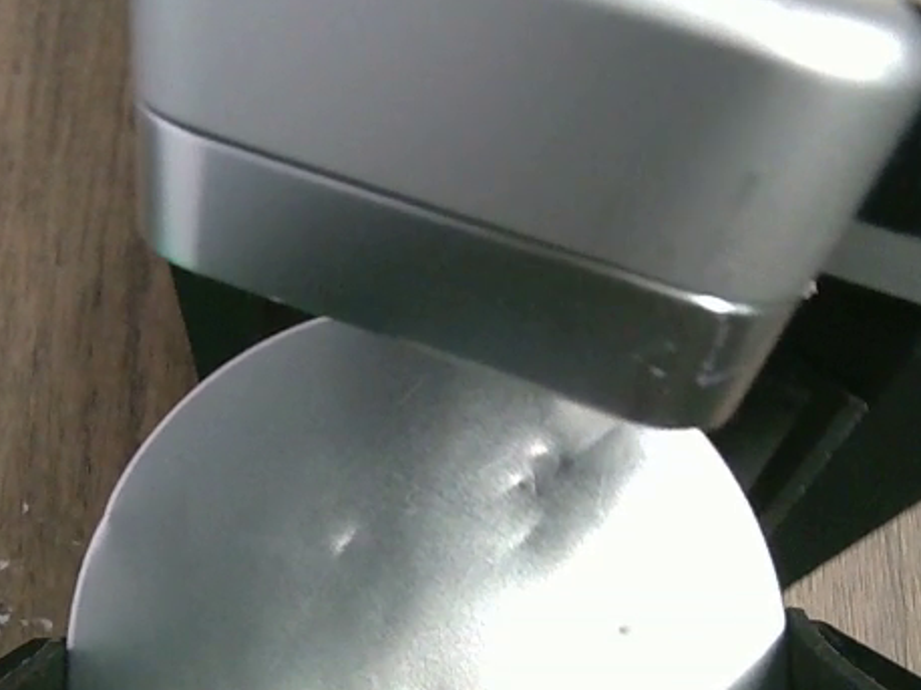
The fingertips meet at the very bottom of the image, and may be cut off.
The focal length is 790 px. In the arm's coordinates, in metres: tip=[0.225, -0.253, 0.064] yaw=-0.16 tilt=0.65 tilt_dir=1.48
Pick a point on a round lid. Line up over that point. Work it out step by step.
Round lid: pixel (417, 608)
Going straight down, the gripper lands at: (427, 680)
Gap right in the picture: about 0.000 m
Gap up in the picture: about 0.009 m
Picture right, in the arm's axes = (cos(yaw), sin(yaw)) = (cos(-0.16), sin(-0.16)) = (0.987, -0.159)
Picture up, in the arm's axes = (-sin(yaw), cos(yaw)) = (0.159, 0.987)
Move = gap right * picture right + gap up * picture up = 0.000 * (0.987, -0.159) + 0.009 * (0.159, 0.987) = (0.001, 0.009) m
New position = tip + move = (0.225, -0.253) + (0.001, 0.009) = (0.226, -0.244) m
Length of the move = sqrt(0.001^2 + 0.009^2) = 0.009 m
Already lined up (within 0.02 m)? 0.009 < 0.02, so yes
